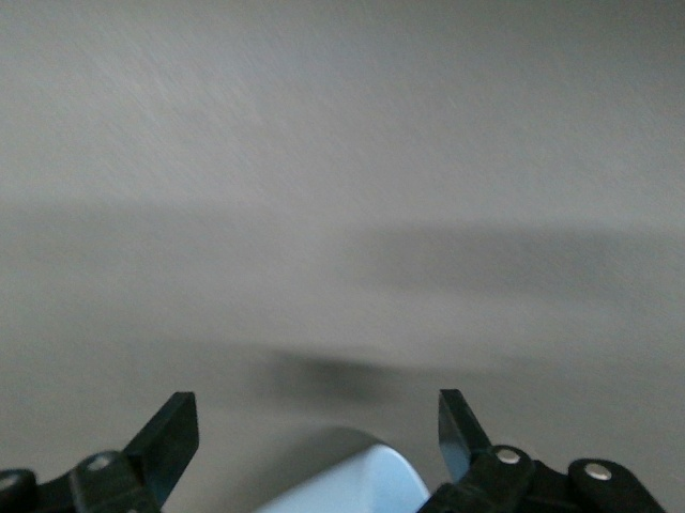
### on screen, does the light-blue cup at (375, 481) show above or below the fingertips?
below

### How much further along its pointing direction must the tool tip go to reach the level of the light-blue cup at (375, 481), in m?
0.038m

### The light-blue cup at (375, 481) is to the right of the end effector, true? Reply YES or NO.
YES

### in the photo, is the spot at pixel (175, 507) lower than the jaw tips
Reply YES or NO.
YES

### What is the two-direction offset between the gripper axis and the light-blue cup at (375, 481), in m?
right by 0.025m, down by 0.052m

